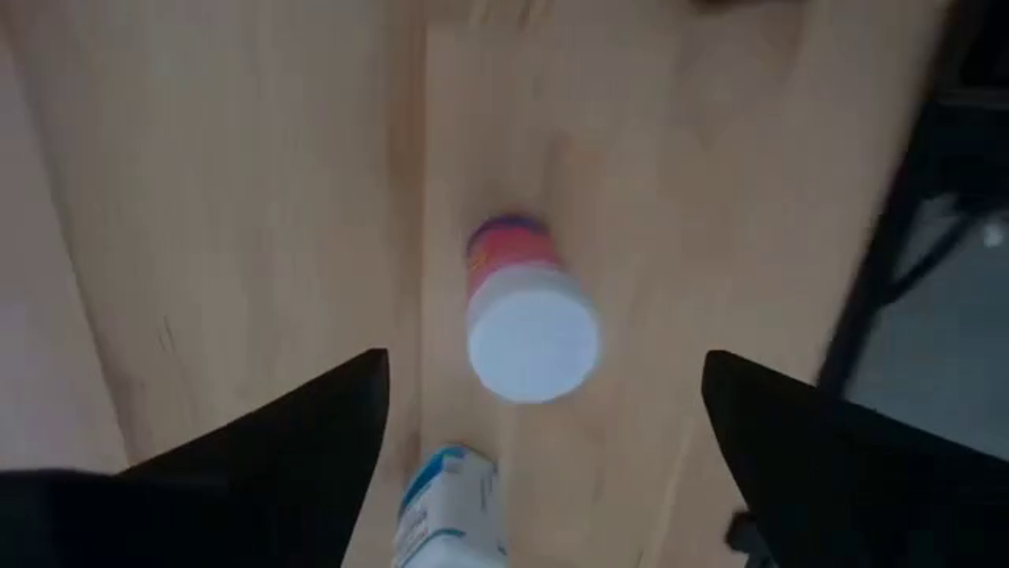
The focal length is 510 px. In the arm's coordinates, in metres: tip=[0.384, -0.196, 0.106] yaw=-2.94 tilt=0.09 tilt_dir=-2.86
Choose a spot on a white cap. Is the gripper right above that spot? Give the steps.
White cap: at (533, 328)
Where the gripper would land: (532, 315)
Error right in the image ~ 0.000 m
Error up in the image ~ -0.004 m
Image right, in the arm's axes = (cos(yaw), sin(yaw)) = (cos(-2.94), sin(-2.94)) = (-0.980, -0.200)
Image up, in the arm's axes = (-sin(yaw), cos(yaw)) = (0.200, -0.980)
Move = error right * image right + error up * image up = 0.000 * (-0.980, -0.200) + (-0.004) * (0.200, -0.980) = (-0.001, 0.004) m
New position = tip + move = (0.384, -0.196) + (-0.001, 0.004) = (0.383, -0.192) m
Distance to move = sqrt((-0.001)**2 + 0.004**2) = 0.004 m
Lined up (within 0.02 m)? 0.004 < 0.02, so yes
